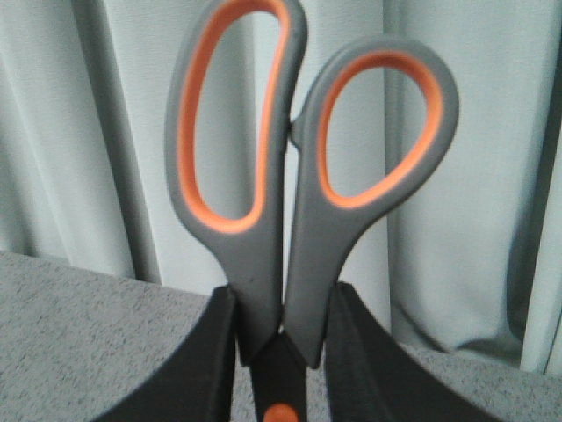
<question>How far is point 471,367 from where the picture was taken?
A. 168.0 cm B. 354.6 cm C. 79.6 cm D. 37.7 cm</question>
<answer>D.</answer>
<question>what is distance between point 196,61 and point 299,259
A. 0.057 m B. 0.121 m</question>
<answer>A.</answer>
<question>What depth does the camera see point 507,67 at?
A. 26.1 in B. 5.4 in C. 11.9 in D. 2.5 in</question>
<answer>C.</answer>
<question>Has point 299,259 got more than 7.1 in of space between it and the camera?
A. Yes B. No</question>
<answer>B.</answer>
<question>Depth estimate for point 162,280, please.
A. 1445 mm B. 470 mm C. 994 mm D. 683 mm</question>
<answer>B.</answer>
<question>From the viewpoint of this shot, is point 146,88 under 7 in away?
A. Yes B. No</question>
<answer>B.</answer>
